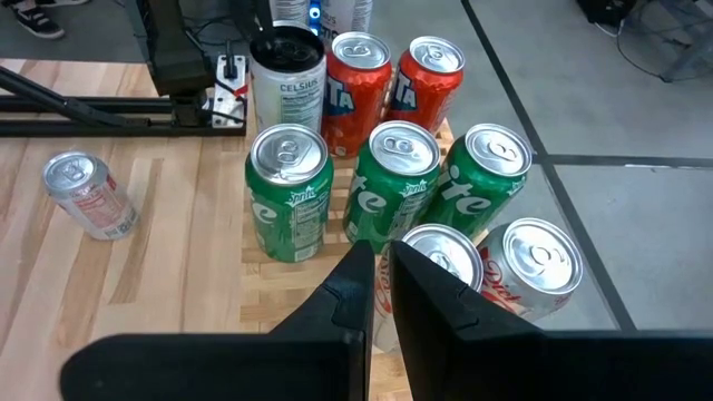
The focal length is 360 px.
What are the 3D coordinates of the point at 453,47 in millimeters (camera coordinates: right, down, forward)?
(97, -147, 353)

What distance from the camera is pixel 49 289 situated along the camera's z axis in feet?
1.468

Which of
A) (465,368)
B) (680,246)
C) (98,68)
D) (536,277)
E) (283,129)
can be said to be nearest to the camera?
(465,368)

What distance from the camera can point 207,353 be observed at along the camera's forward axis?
0.034 meters

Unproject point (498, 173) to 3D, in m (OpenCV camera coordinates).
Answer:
(0.107, -0.018, 0.268)

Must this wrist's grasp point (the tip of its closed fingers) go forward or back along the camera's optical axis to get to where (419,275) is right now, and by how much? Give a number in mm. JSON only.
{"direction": "back", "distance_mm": 29}

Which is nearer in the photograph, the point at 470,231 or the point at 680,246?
the point at 470,231

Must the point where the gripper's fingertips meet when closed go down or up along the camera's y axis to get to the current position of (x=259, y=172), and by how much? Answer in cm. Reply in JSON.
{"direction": "up", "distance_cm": 3.5}

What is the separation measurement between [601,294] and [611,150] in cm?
94.4

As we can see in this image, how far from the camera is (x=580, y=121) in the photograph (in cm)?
212.1

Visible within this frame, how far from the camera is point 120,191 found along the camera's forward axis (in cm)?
45.6

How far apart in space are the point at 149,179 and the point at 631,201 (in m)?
2.140

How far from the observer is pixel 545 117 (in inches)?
82.68

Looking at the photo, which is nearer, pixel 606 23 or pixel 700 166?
pixel 700 166

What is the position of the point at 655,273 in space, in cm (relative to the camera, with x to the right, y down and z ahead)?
(133.9, 33.8, 159.2)

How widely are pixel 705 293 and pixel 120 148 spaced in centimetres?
220.4

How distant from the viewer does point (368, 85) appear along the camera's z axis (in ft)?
1.062

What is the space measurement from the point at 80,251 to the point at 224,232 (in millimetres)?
184

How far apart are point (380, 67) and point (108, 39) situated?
222.6 centimetres

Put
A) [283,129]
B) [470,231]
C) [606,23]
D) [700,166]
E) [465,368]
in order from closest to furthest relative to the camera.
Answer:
[465,368] < [283,129] < [470,231] < [700,166] < [606,23]

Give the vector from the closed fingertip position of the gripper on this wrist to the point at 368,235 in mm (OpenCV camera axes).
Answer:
(2, 14, 206)

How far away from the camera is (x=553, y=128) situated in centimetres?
205.1

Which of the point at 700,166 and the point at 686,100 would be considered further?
the point at 686,100

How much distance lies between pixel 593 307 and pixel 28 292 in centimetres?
173.8

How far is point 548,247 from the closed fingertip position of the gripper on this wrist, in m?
0.173

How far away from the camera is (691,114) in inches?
91.76

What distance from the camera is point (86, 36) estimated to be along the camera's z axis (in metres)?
1.926
